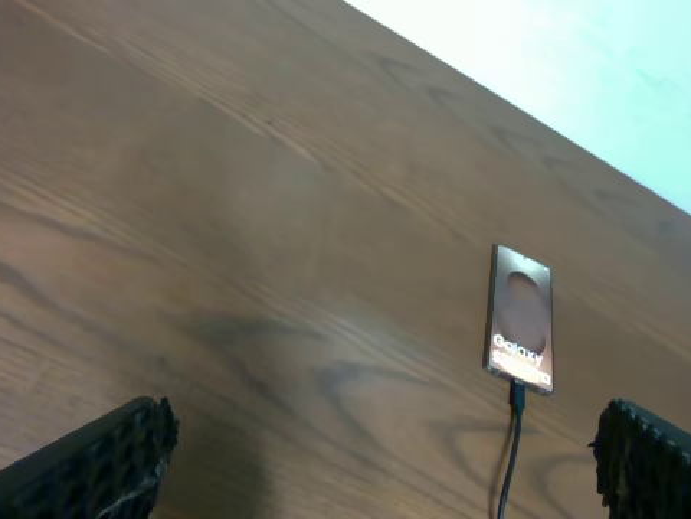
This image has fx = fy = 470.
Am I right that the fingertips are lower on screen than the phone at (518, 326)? Yes.
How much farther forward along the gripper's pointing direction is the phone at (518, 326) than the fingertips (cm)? The fingertips would draw level with the phone at (518, 326) after a forward move of 33.8 centimeters.
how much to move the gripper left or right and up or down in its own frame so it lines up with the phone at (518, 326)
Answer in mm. The sideways and vertical offset from the gripper's axis to the phone at (518, 326) is 138 millimeters to the right and 204 millimeters down.
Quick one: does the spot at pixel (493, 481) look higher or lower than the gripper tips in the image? The spot at pixel (493, 481) is lower in the image.
